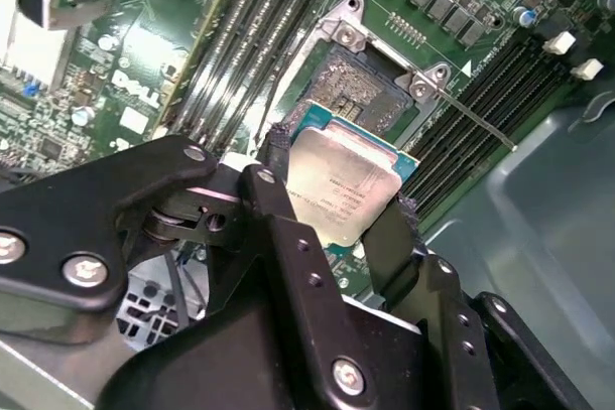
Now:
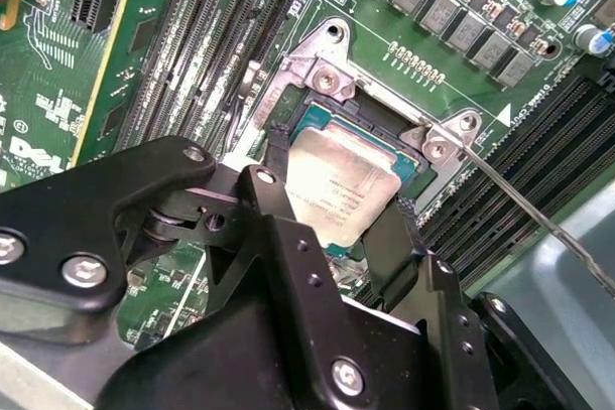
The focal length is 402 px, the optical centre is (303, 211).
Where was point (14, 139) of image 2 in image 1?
[117, 72]
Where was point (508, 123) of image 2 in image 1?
[469, 74]
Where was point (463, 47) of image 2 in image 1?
[438, 18]
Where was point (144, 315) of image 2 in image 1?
hidden
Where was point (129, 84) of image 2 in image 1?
[209, 33]
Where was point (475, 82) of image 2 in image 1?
[446, 43]
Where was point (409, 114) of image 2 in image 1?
[402, 62]
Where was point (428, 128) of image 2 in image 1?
[414, 74]
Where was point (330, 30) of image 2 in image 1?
[350, 2]
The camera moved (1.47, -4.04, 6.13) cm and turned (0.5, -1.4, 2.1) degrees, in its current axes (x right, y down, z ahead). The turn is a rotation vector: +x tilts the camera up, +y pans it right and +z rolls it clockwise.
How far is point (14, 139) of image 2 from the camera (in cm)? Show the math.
In image 1: (117, 72)
Lens distortion: small
With the camera's turn undone = (117, 72) rotated by (-0.5, 1.4, -2.1) degrees = (124, 84)
Shift in x = 124 − 14 = 110 px
Pixels from centre = 124 − 303 = -179 px
Depth = (focal length × move right − pixels from centre × move ahead) ÷ shift = (402 × 1.47 − (-179) × 6.13) ÷ 110 = (590.94 − (-1097.27)) ÷ 110 = 1688.21 ÷ 110 = 15.3 cm
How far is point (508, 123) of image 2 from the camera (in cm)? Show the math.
In image 1: (469, 74)
Lens distortion: small
With the camera's turn undone = (469, 74) rotated by (-0.5, 1.4, -2.1) degrees = (475, 70)
Shift in y = 70 − 123 = -53 px
Pixels from centre = 70 − 211 = -141 px
Depth = (focal length × move down − pixels from centre × move ahead) ÷ shift = (402 × (-4.04) − (-141) × 6.13) ÷ (-53) = (-1624.08 − (-864.33)) ÷ (-53) = -759.75 ÷ (-53) = 14.3 cm
